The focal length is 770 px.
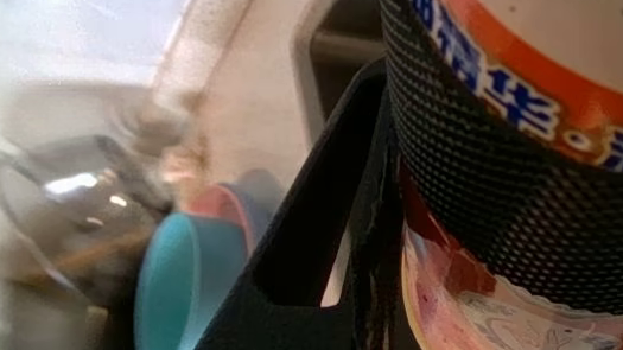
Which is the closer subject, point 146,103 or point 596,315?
point 596,315

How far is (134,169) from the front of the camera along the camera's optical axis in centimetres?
83.9

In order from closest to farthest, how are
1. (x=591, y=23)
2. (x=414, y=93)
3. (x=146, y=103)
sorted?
(x=591, y=23)
(x=414, y=93)
(x=146, y=103)

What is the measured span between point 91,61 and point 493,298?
2.336 ft

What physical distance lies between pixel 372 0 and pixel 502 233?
51.1 cm

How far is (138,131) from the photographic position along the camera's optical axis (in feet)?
2.794

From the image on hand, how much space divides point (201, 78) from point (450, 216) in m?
0.720

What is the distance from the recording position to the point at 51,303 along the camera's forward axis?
36.70 inches

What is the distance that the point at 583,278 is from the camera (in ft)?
0.277

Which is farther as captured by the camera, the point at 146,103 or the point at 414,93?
the point at 146,103

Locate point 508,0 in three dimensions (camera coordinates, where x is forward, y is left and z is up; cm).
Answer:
(5.9, -1.5, 1.4)

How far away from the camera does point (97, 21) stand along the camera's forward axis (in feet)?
2.368

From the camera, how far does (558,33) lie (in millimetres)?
58

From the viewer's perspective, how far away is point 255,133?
26.19 inches

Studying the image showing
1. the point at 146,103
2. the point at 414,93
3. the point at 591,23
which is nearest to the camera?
the point at 591,23

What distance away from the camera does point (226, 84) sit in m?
0.740

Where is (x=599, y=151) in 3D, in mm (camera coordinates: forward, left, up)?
(66, -26, 2)

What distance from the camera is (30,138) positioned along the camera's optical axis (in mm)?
846

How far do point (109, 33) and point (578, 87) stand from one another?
28.20 inches

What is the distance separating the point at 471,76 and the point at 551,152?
1.0cm

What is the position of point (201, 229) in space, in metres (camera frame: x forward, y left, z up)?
(0.576, 0.073, -0.037)

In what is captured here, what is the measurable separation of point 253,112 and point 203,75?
137mm
